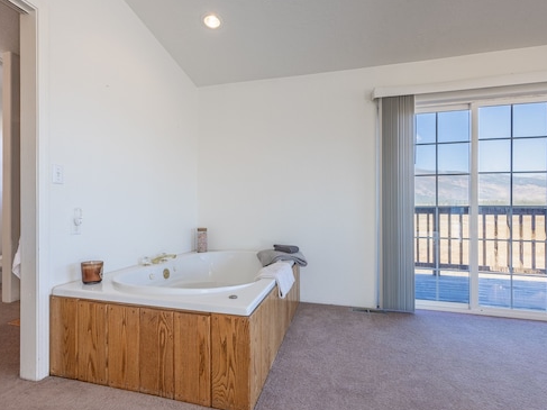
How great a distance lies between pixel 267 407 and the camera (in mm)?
1324

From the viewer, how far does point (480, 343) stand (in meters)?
2.11

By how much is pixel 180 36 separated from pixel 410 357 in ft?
9.77

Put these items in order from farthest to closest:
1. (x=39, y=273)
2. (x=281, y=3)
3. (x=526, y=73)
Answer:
(x=526, y=73) > (x=281, y=3) > (x=39, y=273)

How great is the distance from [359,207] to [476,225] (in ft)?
3.38

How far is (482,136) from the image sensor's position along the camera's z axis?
2801 millimetres

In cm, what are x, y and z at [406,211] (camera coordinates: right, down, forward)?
(118, 7, 271)

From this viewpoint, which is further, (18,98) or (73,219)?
(18,98)

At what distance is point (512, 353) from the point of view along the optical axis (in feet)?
6.47

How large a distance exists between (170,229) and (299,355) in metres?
1.62

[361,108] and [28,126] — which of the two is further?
[361,108]

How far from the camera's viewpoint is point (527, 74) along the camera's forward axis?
2541mm

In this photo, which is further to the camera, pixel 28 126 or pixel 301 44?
pixel 301 44

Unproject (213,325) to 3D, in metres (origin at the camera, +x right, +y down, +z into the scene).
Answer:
(-0.28, 0.56, 1.32)

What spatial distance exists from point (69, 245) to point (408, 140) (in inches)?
109

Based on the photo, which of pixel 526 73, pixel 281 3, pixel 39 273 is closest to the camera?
pixel 39 273

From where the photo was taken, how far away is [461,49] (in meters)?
2.65

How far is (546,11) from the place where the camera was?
224 cm

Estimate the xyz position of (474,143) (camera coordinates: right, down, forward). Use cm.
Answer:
(181, -56, 279)

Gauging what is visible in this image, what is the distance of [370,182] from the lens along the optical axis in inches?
112

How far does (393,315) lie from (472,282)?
0.80m

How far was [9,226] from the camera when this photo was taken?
2.22 metres

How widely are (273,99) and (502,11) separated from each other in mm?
1853
